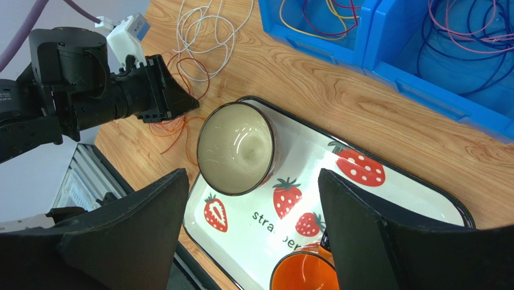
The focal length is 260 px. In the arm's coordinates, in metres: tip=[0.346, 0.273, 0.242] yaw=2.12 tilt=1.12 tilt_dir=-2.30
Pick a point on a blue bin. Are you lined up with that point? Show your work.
Blue bin: pixel (482, 110)
Where the gripper would land if lowered straight down: (342, 180)
Error right in the picture ≈ 0.139 m
Error up in the picture ≈ 0.060 m
Picture right, in the arm's axes = (cos(yaw), sin(yaw)) = (cos(2.12), sin(2.12)) = (-0.522, 0.853)
Picture up, in the arm's axes = (-sin(yaw), cos(yaw)) = (-0.853, -0.522)
Move = error right * picture right + error up * picture up = 0.139 * (-0.522, 0.853) + 0.060 * (-0.853, -0.522) = (-0.124, 0.087) m
Target = tip + move = (0.346, 0.273) + (-0.124, 0.087) = (0.222, 0.360) m
Length of the move = sqrt((-0.124)^2 + 0.087^2) = 0.151 m
Lined up (within 0.02 m)? 0.151 >= 0.02, so no
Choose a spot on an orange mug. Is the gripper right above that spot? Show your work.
Orange mug: pixel (304, 271)
Where the gripper would land if lowered straight down: (342, 180)
Error right in the picture ≈ -0.053 m
Error up in the picture ≈ -0.120 m
Picture right, in the arm's axes = (cos(yaw), sin(yaw)) = (cos(2.12), sin(2.12)) = (-0.522, 0.853)
Picture up, in the arm's axes = (-sin(yaw), cos(yaw)) = (-0.853, -0.522)
Move = error right * picture right + error up * picture up = -0.053 * (-0.522, 0.853) + (-0.120) * (-0.853, -0.522) = (0.130, 0.017) m
Target = tip + move = (0.346, 0.273) + (0.130, 0.017) = (0.476, 0.290) m
Length of the move = sqrt(0.130^2 + 0.017^2) = 0.131 m
Lined up (within 0.02 m)? 0.131 >= 0.02, so no
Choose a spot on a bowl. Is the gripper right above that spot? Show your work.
Bowl: pixel (237, 153)
Where the gripper would land if lowered straight down: (342, 180)
Error right in the picture ≈ -0.155 m
Error up in the picture ≈ 0.043 m
Picture right, in the arm's axes = (cos(yaw), sin(yaw)) = (cos(2.12), sin(2.12)) = (-0.522, 0.853)
Picture up, in the arm's axes = (-sin(yaw), cos(yaw)) = (-0.853, -0.522)
Move = error right * picture right + error up * picture up = -0.155 * (-0.522, 0.853) + 0.043 * (-0.853, -0.522) = (0.044, -0.155) m
Target = tip + move = (0.346, 0.273) + (0.044, -0.155) = (0.390, 0.118) m
Length of the move = sqrt(0.044^2 + (-0.155)^2) = 0.161 m
Lined up (within 0.02 m)? 0.161 >= 0.02, so no
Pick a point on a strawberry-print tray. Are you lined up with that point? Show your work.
Strawberry-print tray: pixel (248, 228)
Where the gripper would land if lowered straight down: (342, 180)
Error right in the picture ≈ -0.147 m
Error up in the picture ≈ -0.072 m
Picture right, in the arm's axes = (cos(yaw), sin(yaw)) = (cos(2.12), sin(2.12)) = (-0.522, 0.853)
Picture up, in the arm's axes = (-sin(yaw), cos(yaw)) = (-0.853, -0.522)
Move = error right * picture right + error up * picture up = -0.147 * (-0.522, 0.853) + (-0.072) * (-0.853, -0.522) = (0.138, -0.088) m
Target = tip + move = (0.346, 0.273) + (0.138, -0.088) = (0.484, 0.185) m
Length of the move = sqrt(0.138^2 + (-0.088)^2) = 0.164 m
Lined up (within 0.02 m)? 0.164 >= 0.02, so no
